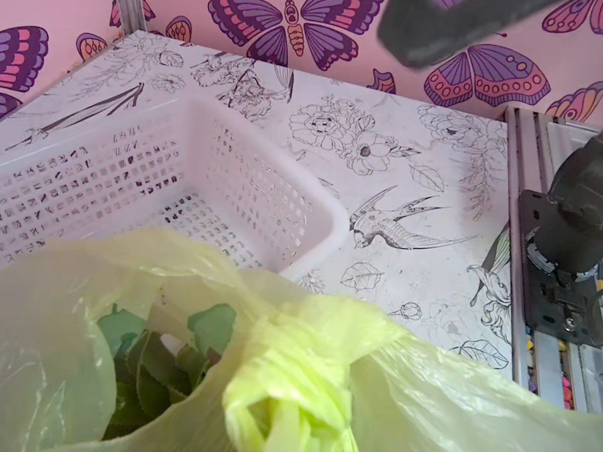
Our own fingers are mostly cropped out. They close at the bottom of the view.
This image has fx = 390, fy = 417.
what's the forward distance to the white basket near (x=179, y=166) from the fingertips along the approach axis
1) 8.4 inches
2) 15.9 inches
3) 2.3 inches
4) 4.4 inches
2) 15.9 inches
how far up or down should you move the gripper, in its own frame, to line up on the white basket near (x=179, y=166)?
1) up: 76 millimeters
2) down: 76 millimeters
2) down: 76 millimeters
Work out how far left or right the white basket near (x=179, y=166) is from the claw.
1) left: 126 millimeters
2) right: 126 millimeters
1) left: 126 millimeters
